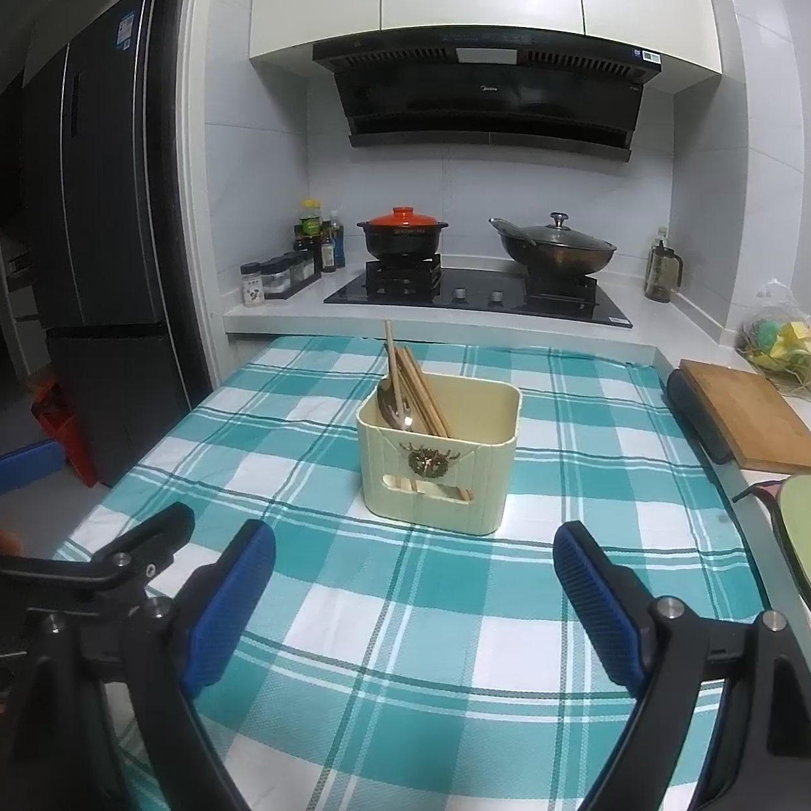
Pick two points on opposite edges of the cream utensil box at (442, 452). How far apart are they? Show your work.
True size ≈ 15.4 cm
Edges: (358, 441), (513, 462)
Apparent size = sqrt((513 - 358)^2 + (462 - 441)^2) = 156 px
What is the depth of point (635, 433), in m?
0.574
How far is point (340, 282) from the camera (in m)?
1.156
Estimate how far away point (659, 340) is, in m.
0.769
